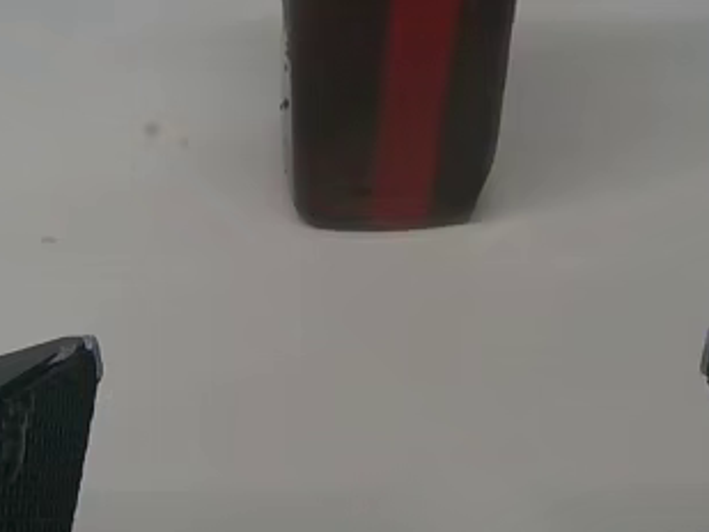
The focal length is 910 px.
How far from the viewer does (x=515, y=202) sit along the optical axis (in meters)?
0.196

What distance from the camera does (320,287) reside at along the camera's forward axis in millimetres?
177

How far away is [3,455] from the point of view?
0.242 feet

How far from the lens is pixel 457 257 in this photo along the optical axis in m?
0.184

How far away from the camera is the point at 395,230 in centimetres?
19.1

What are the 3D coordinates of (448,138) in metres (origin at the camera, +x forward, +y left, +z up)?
(0.180, -0.019, 0.025)

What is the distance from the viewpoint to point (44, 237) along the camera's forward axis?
18.6 centimetres

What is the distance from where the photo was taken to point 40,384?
0.273 ft

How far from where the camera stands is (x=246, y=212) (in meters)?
0.193

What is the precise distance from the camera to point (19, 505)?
0.249 feet
